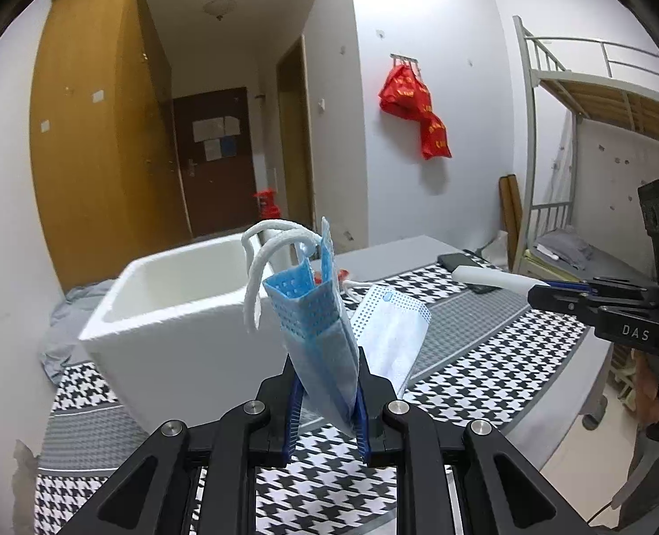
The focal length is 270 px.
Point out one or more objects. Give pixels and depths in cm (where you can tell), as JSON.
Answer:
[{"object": "white foam box", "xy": [176, 322], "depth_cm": 16.7}, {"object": "bunk bed", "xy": [608, 98]}]

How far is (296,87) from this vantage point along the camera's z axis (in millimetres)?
2380

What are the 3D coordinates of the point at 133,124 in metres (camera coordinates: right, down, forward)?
(-1.179, -0.895, 1.176)

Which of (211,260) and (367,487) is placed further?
(211,260)

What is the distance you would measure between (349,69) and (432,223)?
1133mm

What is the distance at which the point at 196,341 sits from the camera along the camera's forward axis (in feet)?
0.58

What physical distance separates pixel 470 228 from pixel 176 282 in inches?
83.63

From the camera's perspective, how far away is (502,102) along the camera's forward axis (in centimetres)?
165.3

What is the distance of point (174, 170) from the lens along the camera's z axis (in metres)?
2.88

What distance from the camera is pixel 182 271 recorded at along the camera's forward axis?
30.6 cm

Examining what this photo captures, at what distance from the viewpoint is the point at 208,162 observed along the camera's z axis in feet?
10.90

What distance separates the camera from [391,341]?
0.14 metres

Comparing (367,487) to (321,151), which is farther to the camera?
(321,151)

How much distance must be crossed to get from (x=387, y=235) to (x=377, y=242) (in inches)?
3.05

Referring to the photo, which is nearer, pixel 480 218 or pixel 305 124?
pixel 480 218

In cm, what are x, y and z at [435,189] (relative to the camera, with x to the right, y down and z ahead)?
(70.0, -52.4, 166.9)

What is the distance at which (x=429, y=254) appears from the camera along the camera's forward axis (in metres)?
0.65

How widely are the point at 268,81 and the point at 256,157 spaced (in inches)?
45.93
